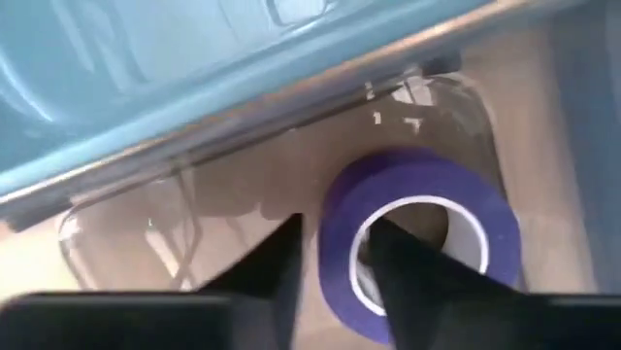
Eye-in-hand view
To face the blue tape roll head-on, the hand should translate 1.6 cm right and 2.1 cm up.
